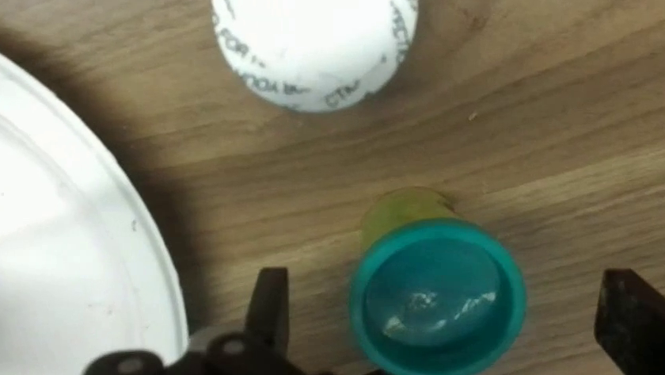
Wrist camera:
**Could you work out the distance between the point at (62, 158) and the green tub @ (432, 312) (cm)? Return JSON.**
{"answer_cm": 12.5}

**depth of the green tub @ (432, 312)
(in cm) Return JSON.**
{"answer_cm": 17.7}

**The point at (616, 5) and the point at (462, 298): distance (cm)? Return JSON.**
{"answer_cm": 10.9}

**Pick the farther one: the point at (337, 210) or the point at (264, 357). Return JSON.**
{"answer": "point at (337, 210)"}

